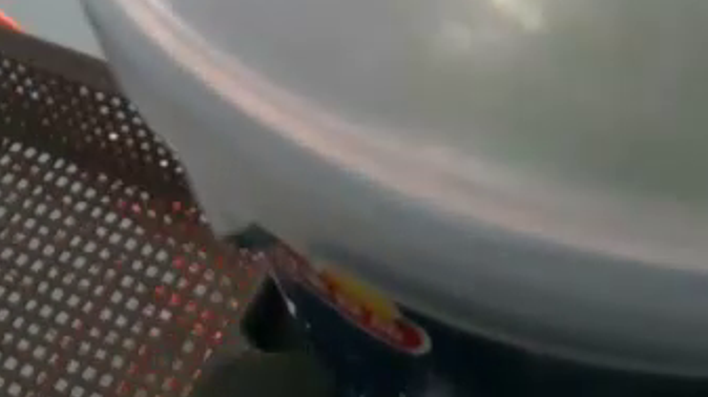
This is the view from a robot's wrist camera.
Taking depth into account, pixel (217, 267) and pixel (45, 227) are four inches apart.
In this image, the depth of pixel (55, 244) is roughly seventeen inches.
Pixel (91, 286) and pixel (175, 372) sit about three inches from each other.
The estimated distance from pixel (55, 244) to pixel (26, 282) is one inch.
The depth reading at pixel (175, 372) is sixteen inches.
